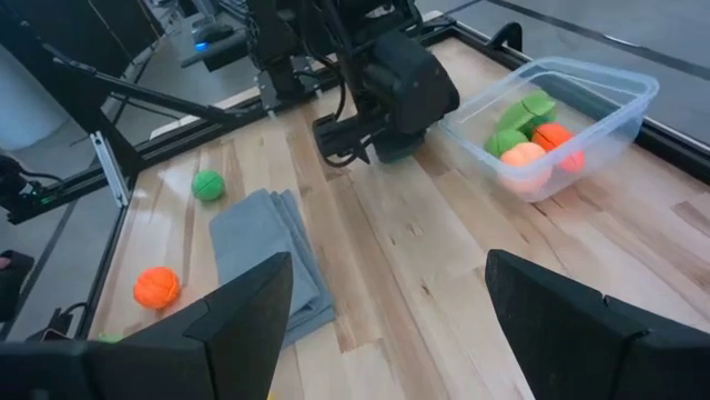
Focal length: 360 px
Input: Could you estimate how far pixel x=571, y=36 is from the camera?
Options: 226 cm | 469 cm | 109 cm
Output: 226 cm
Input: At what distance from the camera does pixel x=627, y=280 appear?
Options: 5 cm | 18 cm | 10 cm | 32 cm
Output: 32 cm
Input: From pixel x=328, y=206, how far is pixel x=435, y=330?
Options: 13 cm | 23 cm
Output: 23 cm
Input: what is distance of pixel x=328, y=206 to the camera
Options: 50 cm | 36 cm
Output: 50 cm
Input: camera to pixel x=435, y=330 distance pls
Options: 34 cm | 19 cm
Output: 34 cm
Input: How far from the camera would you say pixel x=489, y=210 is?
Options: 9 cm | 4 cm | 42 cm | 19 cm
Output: 42 cm
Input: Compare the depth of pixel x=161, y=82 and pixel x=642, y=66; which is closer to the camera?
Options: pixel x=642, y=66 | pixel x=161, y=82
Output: pixel x=642, y=66
